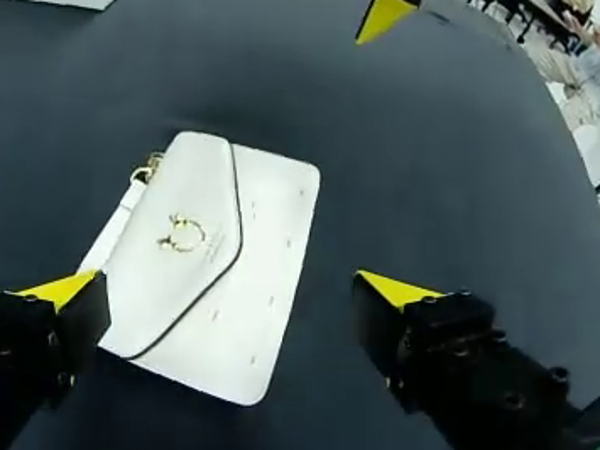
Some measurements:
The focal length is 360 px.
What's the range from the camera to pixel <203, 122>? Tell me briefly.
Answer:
Estimated at 371 mm.
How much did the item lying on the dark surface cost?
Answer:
The photo can't show what it cost, so I can't tell.
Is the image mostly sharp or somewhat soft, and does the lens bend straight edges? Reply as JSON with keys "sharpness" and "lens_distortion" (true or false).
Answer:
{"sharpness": "somewhat soft", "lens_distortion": true}
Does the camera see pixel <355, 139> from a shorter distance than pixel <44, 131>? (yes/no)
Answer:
No.
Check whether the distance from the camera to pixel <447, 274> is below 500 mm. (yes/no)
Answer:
Yes.
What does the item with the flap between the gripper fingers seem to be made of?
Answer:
It seems to be made of smooth leather or imitation leather.
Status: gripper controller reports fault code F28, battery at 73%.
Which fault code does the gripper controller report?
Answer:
Fault code F28
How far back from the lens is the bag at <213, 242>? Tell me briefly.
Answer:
252 mm from the camera.
